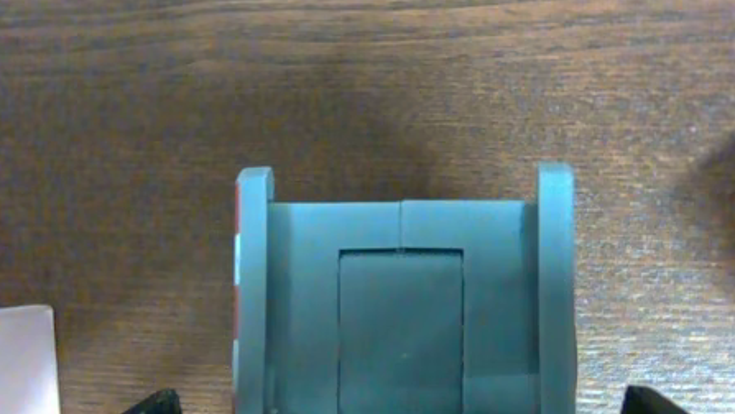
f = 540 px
In camera coordinates, point (36, 240) has a depth of 152 millimetres.
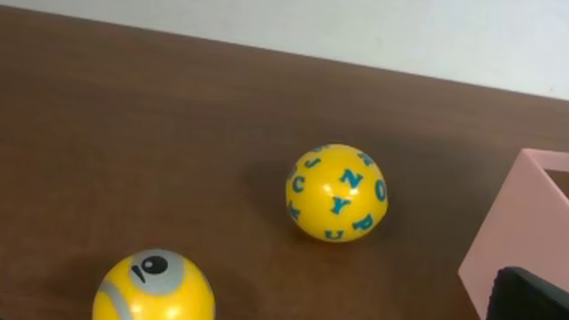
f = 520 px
In camera coordinates, point (127, 69) has a depth of 510 millimetres.
